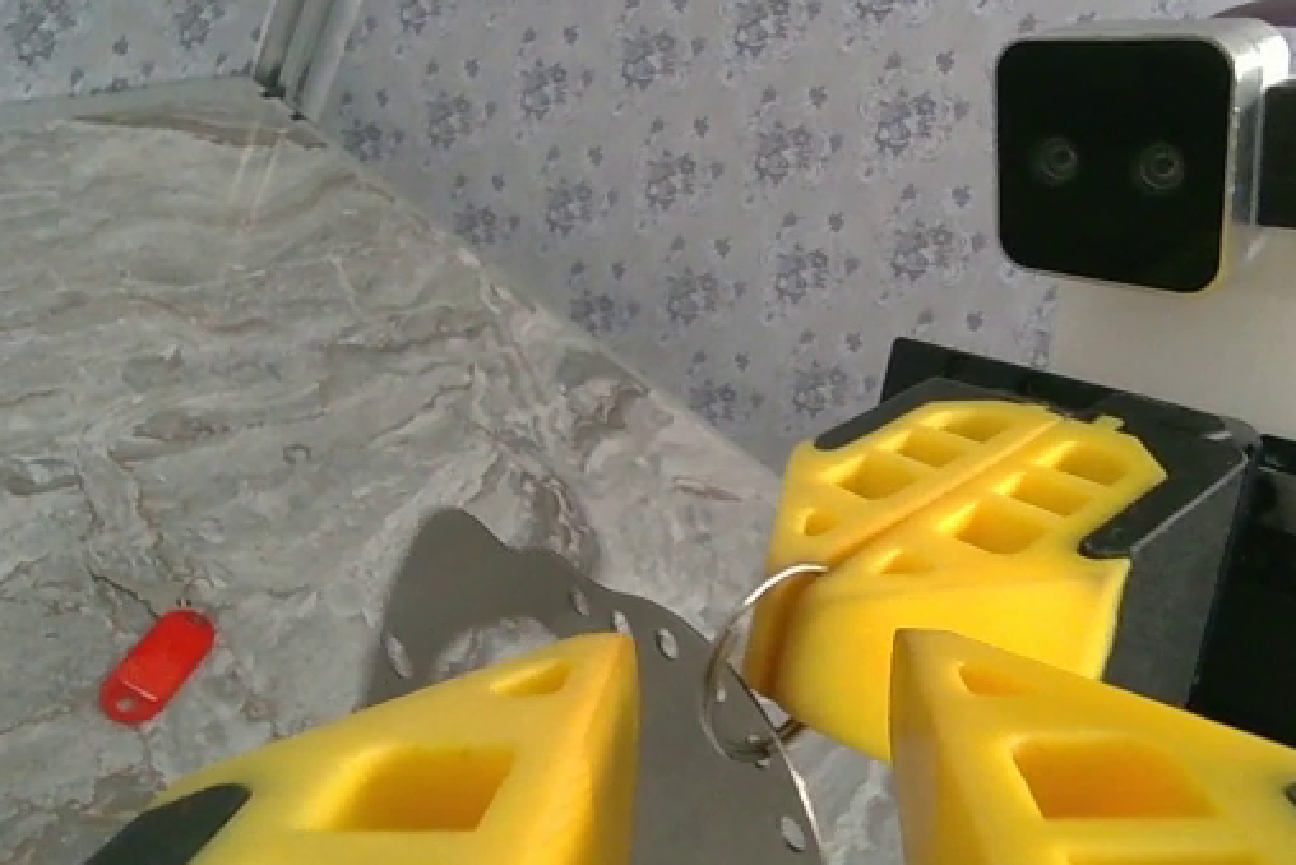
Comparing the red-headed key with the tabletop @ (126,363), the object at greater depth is the tabletop.
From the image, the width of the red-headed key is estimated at 2.5 centimetres.
